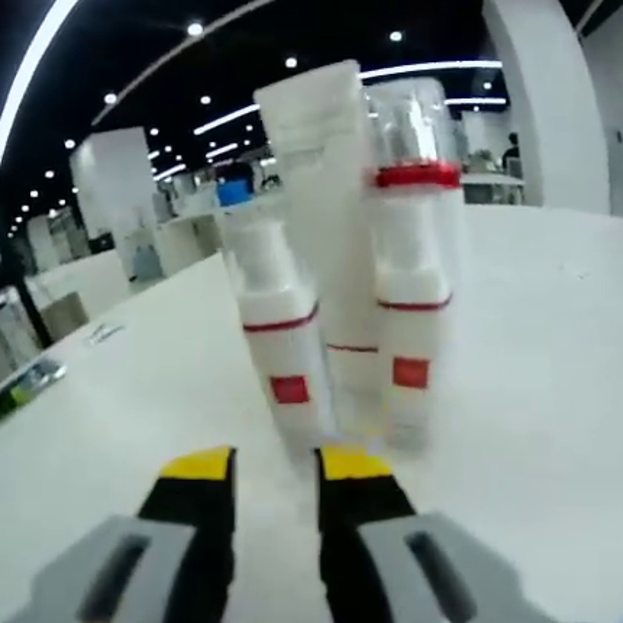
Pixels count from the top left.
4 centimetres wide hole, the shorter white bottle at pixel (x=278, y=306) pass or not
yes
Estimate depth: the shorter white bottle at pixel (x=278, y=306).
about 0.106 metres
